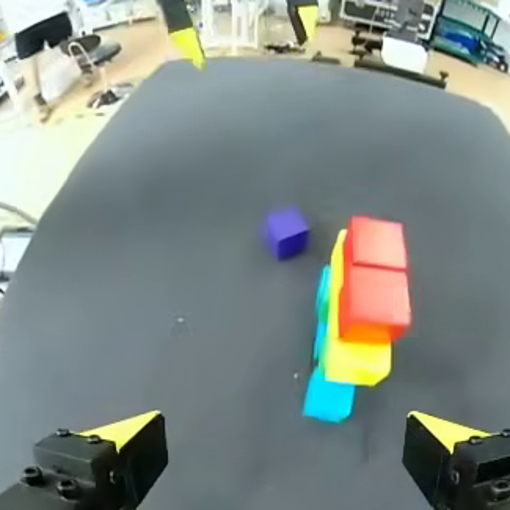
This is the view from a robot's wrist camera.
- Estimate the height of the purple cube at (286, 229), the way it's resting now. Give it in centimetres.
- 3 cm
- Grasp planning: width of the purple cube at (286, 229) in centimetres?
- 3 cm
